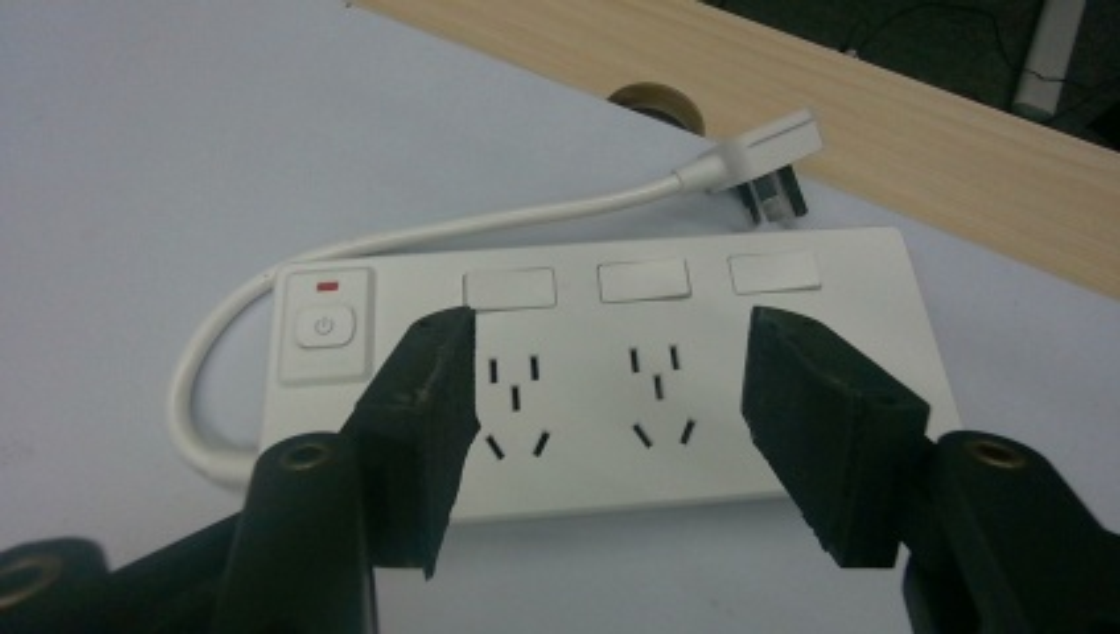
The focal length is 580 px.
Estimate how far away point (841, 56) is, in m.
0.286
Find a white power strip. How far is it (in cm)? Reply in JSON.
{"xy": [616, 320], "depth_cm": 18.4}
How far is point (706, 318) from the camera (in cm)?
18.4
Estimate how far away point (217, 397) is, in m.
0.197
